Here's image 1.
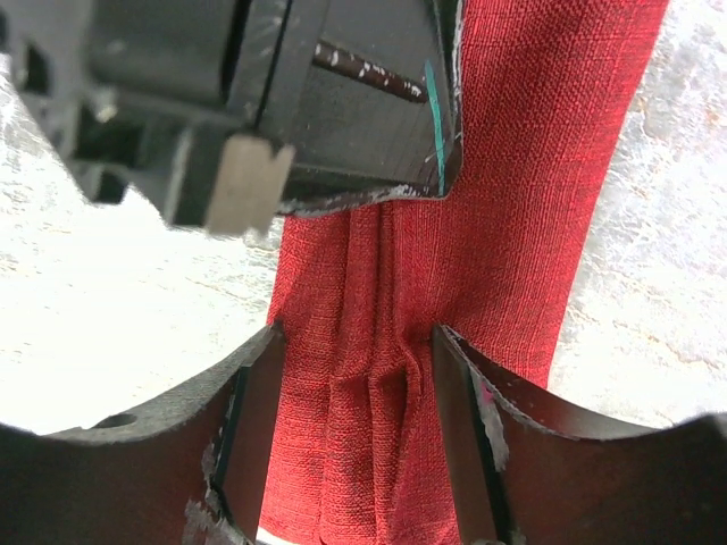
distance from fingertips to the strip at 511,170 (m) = 0.07
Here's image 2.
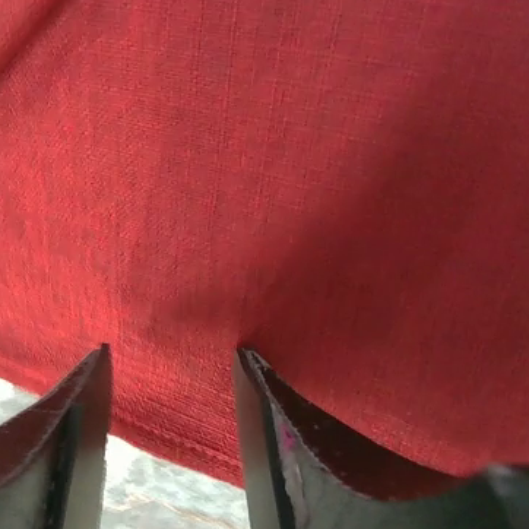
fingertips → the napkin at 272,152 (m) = 0.06
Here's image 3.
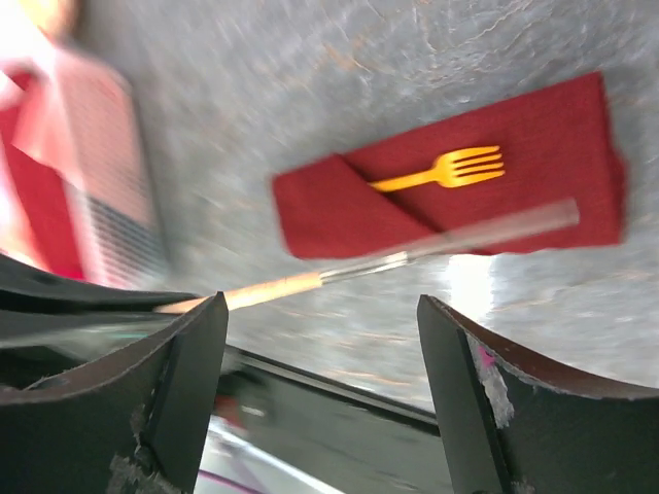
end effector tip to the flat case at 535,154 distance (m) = 0.16
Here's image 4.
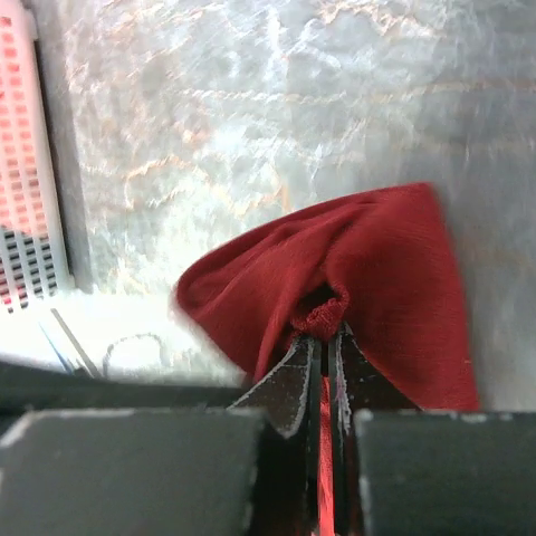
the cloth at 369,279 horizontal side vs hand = right
